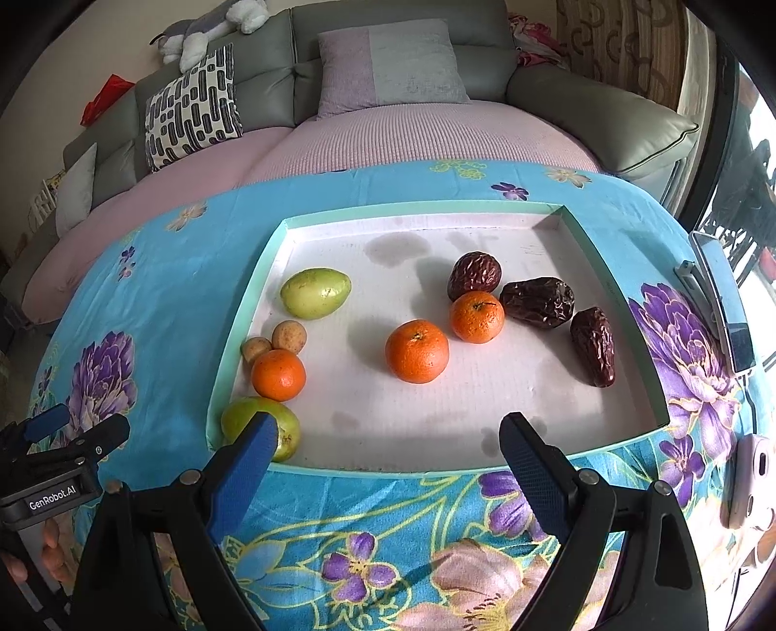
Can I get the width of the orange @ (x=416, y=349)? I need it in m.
approx. 0.038m
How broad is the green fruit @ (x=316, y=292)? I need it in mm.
approx. 36mm
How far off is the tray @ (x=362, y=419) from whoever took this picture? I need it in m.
approx. 0.180m
